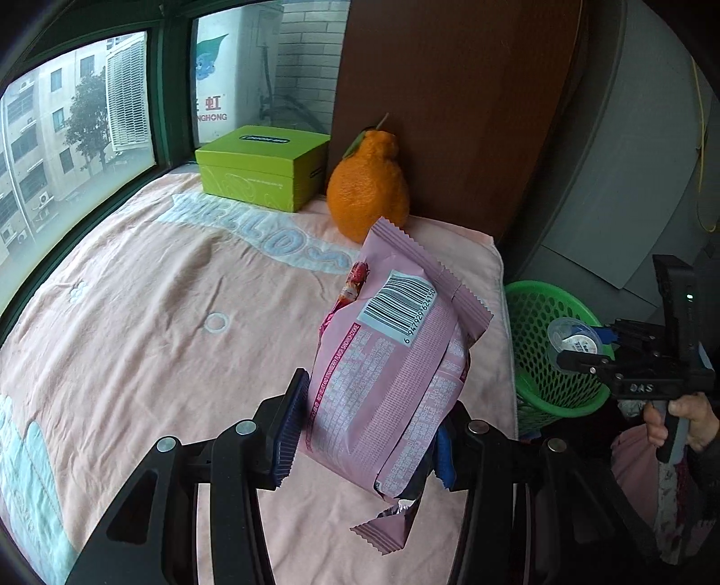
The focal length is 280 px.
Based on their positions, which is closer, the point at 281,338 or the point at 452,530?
the point at 452,530

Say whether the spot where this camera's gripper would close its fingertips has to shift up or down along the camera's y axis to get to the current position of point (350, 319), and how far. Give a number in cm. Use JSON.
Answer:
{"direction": "up", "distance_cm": 3.0}

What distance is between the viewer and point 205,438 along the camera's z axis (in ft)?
0.595

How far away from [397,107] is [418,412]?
0.371 meters

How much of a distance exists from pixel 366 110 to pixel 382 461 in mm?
394

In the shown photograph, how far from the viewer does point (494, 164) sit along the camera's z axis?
0.318m

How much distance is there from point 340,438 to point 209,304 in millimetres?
244

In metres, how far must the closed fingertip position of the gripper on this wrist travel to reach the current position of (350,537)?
0.135

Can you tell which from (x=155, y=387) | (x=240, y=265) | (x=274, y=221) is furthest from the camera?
(x=274, y=221)

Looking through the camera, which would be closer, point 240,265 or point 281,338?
point 281,338

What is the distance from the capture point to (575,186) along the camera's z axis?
1.492 feet

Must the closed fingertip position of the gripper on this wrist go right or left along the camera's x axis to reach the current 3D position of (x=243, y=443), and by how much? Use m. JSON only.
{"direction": "left", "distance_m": 0.033}

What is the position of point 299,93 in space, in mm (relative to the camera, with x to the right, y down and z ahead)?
(-234, -832, 832)

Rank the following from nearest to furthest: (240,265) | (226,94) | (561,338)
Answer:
(561,338), (240,265), (226,94)

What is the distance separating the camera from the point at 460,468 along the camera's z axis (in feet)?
0.212

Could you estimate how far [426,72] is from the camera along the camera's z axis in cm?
25.1

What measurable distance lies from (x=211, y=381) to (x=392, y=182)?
0.929ft

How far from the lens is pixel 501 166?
0.318m

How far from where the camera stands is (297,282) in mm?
302

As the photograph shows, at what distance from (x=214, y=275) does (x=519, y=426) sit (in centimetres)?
51.4

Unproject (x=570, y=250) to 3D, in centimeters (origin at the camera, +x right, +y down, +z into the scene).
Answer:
(56.6, -15.0, 57.2)

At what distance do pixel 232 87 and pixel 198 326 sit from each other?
2.571ft

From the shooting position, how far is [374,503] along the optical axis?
0.168m

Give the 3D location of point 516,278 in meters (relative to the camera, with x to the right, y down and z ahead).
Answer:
(0.453, -0.079, 0.706)

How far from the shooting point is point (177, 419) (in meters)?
0.185

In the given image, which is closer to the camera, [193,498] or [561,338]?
[193,498]

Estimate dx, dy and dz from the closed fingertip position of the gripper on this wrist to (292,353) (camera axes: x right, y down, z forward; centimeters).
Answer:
(-6.1, 0.8, 11.5)
